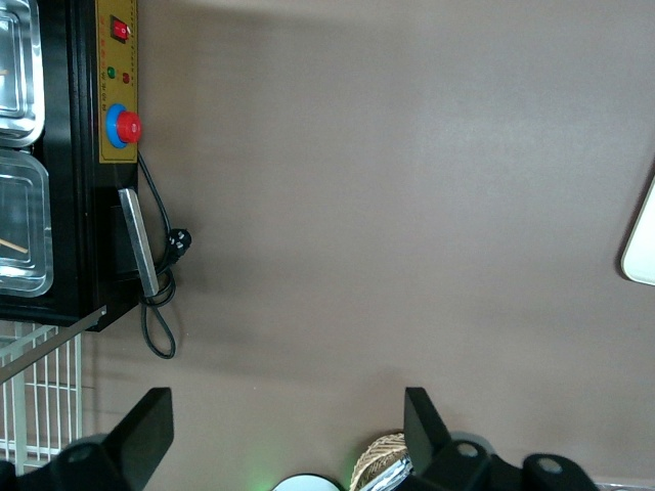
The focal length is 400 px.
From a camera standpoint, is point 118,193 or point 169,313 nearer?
point 118,193

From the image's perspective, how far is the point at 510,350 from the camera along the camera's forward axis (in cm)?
63.4

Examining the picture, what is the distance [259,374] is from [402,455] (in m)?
0.293

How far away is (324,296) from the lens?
0.623 metres

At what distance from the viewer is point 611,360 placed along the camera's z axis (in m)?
0.634

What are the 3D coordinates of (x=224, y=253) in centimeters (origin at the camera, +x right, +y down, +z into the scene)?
(-16.3, 0.4, 61.2)

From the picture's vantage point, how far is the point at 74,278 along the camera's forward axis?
0.467 metres

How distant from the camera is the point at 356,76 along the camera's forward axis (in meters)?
0.543

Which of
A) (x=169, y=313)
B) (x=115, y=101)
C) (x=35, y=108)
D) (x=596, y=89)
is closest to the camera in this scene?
(x=35, y=108)

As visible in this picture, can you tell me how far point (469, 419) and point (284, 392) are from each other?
318 mm

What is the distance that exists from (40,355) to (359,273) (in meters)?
0.413

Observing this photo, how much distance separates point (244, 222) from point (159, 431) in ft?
1.610

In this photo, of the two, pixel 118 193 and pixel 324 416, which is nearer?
pixel 118 193

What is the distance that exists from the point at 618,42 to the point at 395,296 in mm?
455

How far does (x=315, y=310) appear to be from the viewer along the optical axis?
62.9 centimetres

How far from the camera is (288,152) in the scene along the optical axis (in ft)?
1.872

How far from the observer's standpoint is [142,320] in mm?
646

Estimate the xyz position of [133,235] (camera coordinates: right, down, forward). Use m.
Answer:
(-0.254, -0.019, 0.510)

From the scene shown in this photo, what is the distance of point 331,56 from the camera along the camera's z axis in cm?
53.9

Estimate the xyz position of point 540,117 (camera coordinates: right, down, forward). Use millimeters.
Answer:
(293, -186, 549)

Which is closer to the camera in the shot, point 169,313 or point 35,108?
point 35,108

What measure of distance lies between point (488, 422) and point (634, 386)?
0.238m

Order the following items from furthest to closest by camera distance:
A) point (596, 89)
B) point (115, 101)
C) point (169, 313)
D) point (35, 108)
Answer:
1. point (169, 313)
2. point (596, 89)
3. point (115, 101)
4. point (35, 108)
